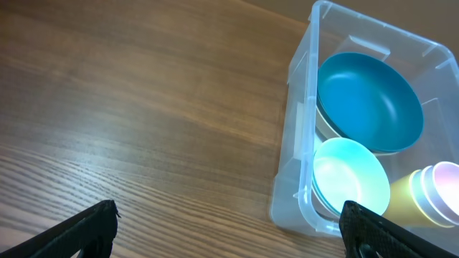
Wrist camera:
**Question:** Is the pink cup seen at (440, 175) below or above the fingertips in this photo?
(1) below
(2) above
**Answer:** 2

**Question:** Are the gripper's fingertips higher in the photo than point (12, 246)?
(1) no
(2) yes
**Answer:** 2

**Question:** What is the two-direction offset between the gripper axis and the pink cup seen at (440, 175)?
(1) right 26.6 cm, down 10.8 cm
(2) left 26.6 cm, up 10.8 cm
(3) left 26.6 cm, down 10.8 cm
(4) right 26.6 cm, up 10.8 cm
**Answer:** 1

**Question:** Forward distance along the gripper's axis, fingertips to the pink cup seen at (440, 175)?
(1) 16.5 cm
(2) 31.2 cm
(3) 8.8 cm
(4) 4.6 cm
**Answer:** 1

